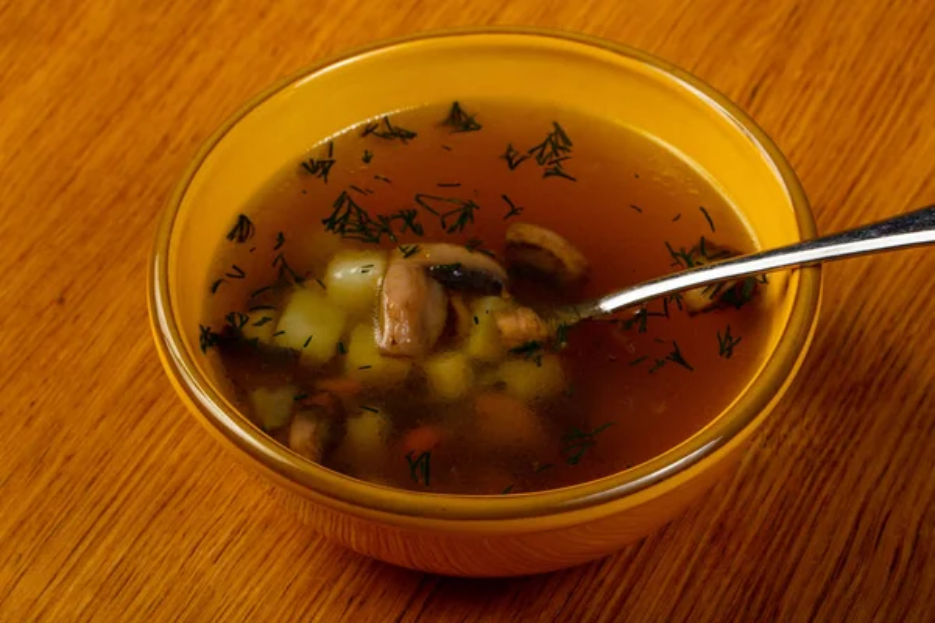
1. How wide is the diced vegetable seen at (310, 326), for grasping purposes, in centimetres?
Around 1.5 cm across.
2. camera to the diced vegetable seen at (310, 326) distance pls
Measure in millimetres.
I'd say 410 mm.
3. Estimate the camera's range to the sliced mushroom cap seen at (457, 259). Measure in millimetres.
Depth: 418 mm.
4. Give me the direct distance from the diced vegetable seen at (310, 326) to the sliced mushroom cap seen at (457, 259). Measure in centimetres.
It comes to 3.7 cm.
